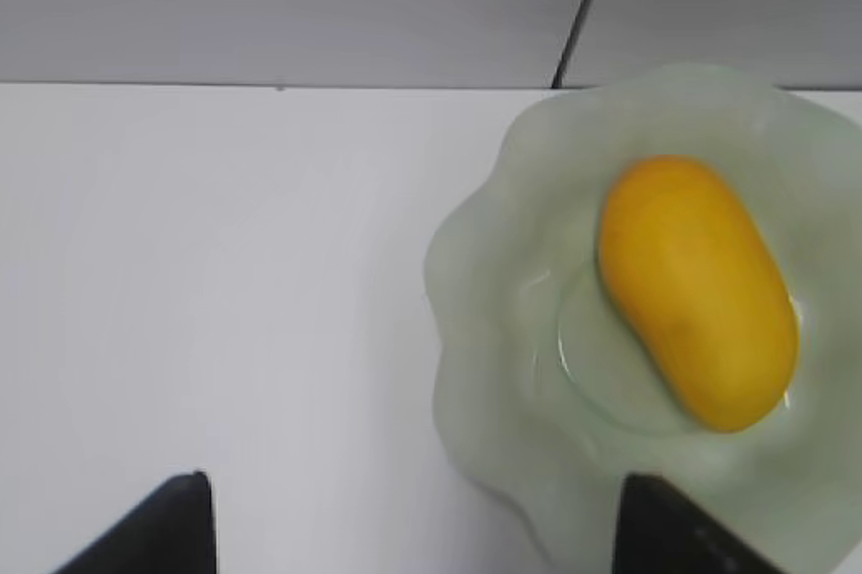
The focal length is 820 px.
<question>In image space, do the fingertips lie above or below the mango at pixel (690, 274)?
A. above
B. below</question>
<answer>B.</answer>
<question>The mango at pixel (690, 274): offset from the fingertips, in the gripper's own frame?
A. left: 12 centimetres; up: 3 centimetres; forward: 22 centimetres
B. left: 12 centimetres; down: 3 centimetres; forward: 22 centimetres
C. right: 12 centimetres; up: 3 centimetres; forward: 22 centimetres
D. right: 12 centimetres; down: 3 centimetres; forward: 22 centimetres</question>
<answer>D.</answer>
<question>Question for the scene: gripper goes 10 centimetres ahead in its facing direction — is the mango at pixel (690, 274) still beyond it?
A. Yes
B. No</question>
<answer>A.</answer>
